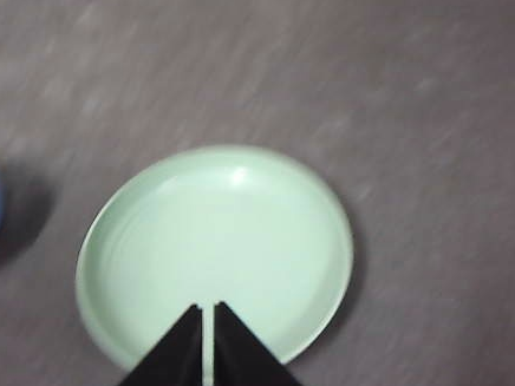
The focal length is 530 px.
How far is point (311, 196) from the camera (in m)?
0.411
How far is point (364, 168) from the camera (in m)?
0.440
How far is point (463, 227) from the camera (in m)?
0.390
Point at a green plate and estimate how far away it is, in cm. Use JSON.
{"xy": [234, 224], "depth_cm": 42.5}
